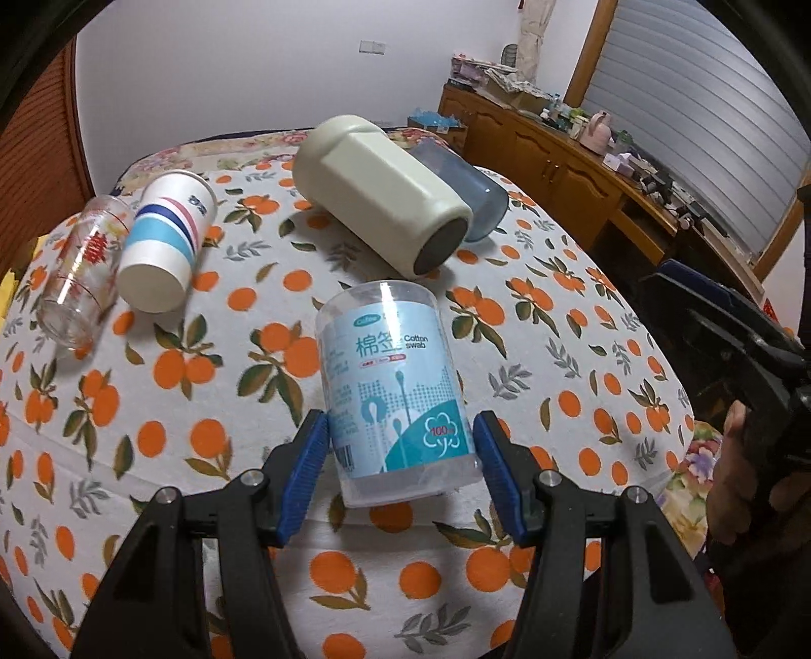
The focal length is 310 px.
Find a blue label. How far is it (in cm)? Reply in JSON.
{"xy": [393, 394], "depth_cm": 9.8}
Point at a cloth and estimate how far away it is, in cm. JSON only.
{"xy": [167, 401], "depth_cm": 13.4}
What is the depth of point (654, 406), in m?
0.214
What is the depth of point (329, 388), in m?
0.112
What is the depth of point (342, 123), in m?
0.199
